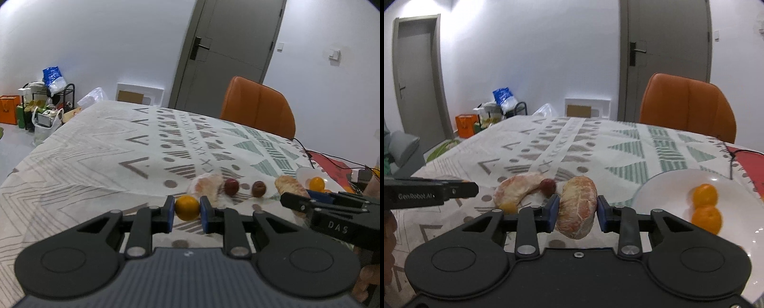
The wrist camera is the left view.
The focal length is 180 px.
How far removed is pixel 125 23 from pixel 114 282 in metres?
1.797

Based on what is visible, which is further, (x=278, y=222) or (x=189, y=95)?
(x=189, y=95)

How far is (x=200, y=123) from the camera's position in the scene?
466mm

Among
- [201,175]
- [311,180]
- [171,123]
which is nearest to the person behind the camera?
[201,175]

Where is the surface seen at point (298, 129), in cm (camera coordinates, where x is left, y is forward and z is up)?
(-83.9, 115.2, 21.6)

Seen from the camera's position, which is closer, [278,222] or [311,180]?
[278,222]

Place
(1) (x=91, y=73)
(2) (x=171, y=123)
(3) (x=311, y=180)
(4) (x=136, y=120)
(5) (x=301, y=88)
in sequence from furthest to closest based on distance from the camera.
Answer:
(1) (x=91, y=73) → (5) (x=301, y=88) → (2) (x=171, y=123) → (4) (x=136, y=120) → (3) (x=311, y=180)

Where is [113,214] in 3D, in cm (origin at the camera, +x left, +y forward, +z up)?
(4.2, 8.8, -3.1)

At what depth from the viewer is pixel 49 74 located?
1129 millimetres

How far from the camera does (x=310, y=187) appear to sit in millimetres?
308

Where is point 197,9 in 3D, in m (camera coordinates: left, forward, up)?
(-0.085, 1.191, 1.364)

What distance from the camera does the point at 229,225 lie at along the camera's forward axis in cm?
8.2

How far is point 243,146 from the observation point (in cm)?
41.1

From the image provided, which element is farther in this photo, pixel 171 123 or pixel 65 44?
pixel 65 44

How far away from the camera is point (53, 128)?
1179 mm

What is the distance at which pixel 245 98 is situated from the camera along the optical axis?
767 millimetres

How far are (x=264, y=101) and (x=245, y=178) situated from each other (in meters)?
0.689

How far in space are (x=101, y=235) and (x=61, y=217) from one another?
5.03 inches

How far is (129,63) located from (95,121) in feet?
4.569

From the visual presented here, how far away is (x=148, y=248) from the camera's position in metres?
0.062

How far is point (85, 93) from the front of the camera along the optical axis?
1.478 metres

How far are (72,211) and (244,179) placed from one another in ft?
0.872

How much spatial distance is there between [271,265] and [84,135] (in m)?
0.332
